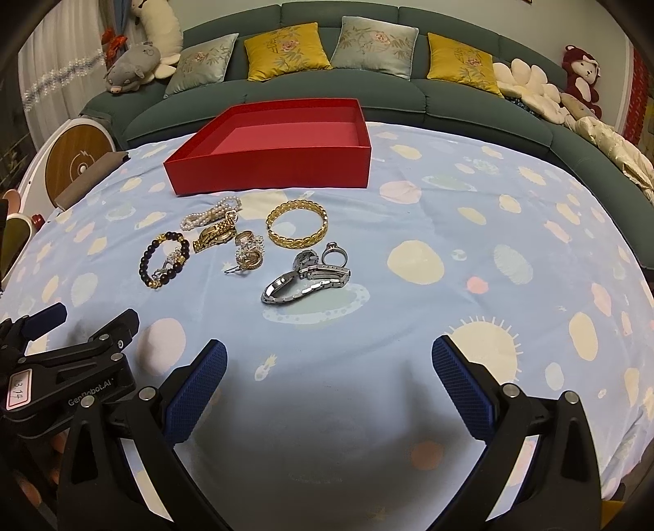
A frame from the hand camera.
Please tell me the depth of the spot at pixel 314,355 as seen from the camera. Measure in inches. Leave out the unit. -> 6
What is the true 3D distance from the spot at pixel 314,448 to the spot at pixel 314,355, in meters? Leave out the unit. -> 0.06
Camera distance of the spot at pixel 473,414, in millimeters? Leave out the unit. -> 66
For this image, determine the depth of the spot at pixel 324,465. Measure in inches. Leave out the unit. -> 4
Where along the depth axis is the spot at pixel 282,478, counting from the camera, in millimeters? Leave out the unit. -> 98
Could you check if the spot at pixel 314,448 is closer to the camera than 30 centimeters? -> Yes
